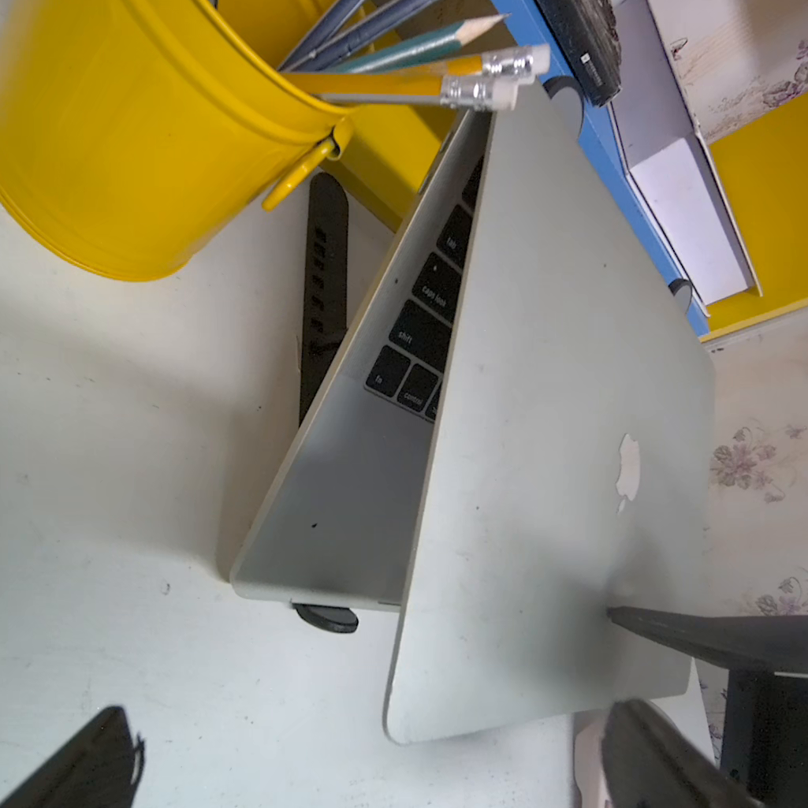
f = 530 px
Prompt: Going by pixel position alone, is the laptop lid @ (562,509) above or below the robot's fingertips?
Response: above

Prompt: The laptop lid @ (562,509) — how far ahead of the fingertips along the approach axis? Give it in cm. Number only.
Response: 11.1

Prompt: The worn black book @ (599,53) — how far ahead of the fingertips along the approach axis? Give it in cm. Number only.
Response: 29.0

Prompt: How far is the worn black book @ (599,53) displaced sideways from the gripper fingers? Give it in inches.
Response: right by 4.9

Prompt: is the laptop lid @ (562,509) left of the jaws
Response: no

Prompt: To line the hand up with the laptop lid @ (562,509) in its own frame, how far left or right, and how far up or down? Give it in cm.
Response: right by 7.3; down by 3.4

